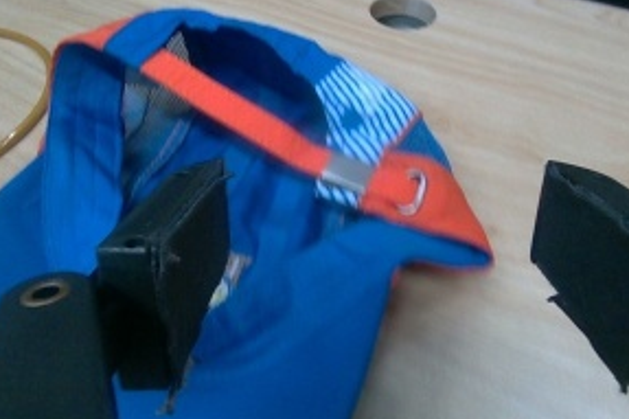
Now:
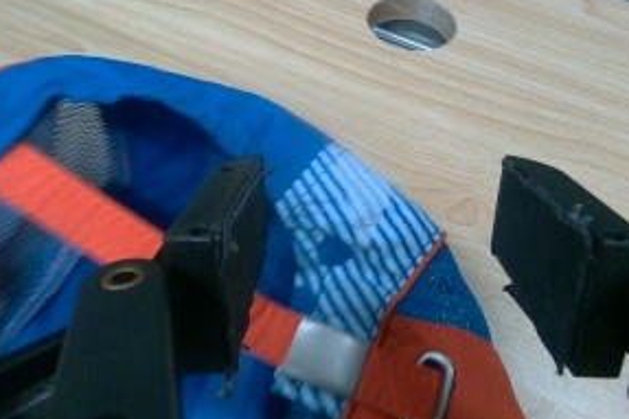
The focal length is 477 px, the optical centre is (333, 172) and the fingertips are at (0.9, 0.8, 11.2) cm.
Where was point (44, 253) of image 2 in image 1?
[164, 130]
